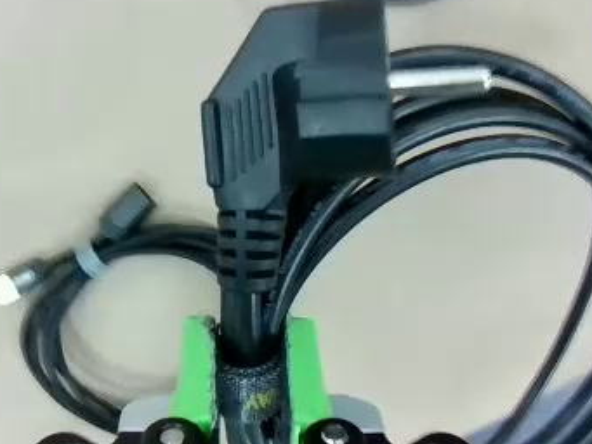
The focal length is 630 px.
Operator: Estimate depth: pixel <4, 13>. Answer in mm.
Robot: 287
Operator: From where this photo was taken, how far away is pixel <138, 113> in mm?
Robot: 324
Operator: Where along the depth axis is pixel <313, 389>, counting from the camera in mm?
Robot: 121
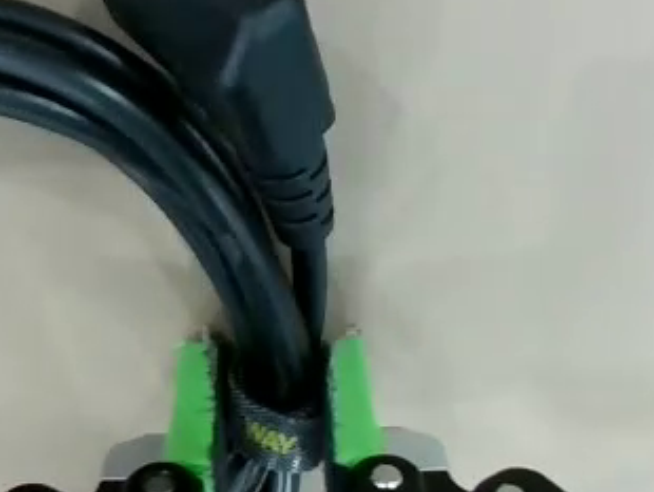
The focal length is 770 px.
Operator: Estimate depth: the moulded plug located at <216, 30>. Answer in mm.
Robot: 93
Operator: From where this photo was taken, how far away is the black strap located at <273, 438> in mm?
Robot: 139
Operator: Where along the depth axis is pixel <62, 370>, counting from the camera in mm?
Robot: 153
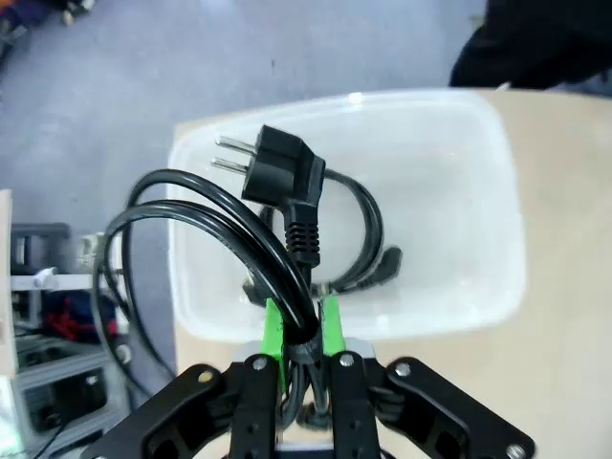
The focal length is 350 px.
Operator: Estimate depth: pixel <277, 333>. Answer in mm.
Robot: 128
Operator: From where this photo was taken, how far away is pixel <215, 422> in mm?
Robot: 101
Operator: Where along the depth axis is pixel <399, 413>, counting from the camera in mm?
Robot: 99
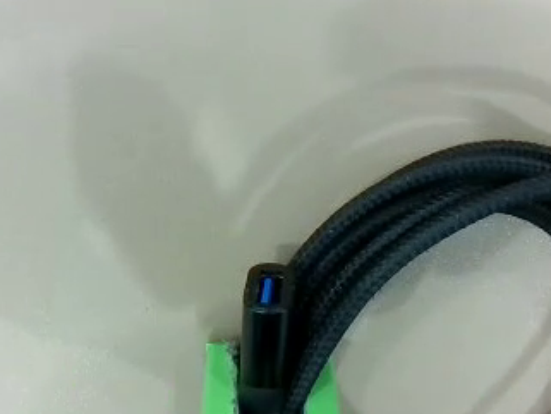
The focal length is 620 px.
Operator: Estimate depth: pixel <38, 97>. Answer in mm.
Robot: 125
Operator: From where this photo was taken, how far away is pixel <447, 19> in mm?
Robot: 130
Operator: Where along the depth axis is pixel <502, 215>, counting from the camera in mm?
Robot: 149
